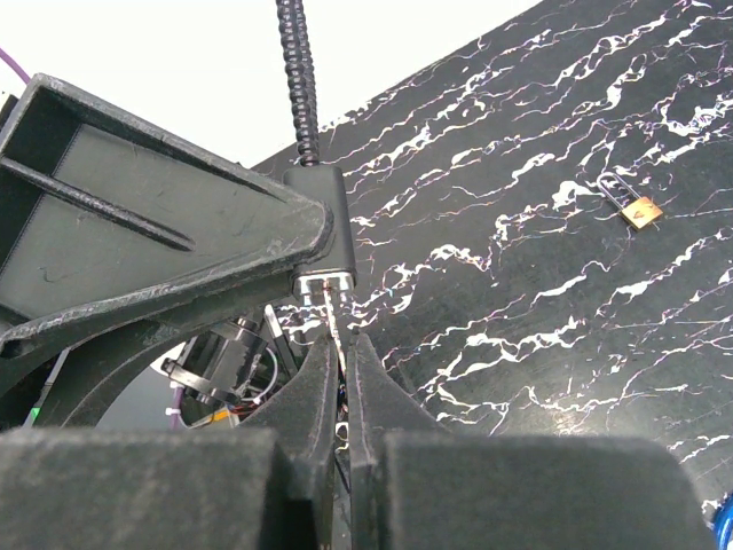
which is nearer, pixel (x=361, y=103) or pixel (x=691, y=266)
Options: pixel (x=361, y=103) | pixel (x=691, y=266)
pixel (x=691, y=266)
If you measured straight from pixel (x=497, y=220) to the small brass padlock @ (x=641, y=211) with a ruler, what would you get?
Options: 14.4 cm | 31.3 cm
14.4 cm
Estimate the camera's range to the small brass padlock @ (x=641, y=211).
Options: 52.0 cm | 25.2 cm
52.0 cm
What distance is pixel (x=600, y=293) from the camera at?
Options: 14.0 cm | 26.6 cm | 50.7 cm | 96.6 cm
50.7 cm
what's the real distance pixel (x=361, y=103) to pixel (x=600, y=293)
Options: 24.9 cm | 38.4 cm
38.4 cm
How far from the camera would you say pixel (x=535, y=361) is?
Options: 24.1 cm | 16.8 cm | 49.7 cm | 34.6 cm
49.7 cm
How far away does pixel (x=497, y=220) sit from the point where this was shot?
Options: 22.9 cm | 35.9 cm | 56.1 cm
56.1 cm
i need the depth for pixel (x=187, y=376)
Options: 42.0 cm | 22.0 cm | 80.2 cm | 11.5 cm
42.0 cm
